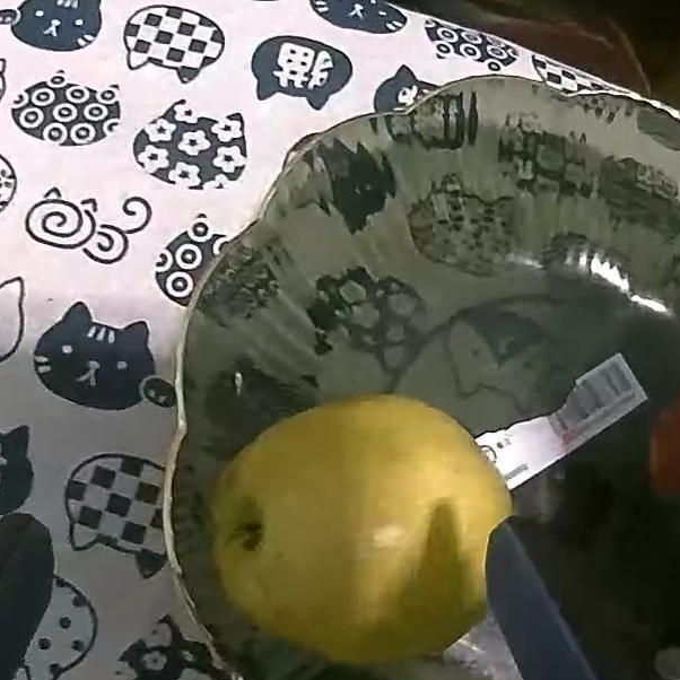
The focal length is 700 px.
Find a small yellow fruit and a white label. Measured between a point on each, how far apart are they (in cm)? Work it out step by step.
Small yellow fruit: at (355, 521), depth: about 14.3 cm
White label: at (606, 393), depth: about 22.4 cm
Difference in the image plane: about 10.3 cm
Depth difference = 22.4 - 14.3 = 8.1 cm
Distance = sqrt(difference in the image plane^2 + depth difference^2) = sqrt(10.3^2 + 8.1^2) = 13.1 cm
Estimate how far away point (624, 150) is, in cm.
24.1
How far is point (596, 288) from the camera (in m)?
0.240
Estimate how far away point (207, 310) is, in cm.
22.1
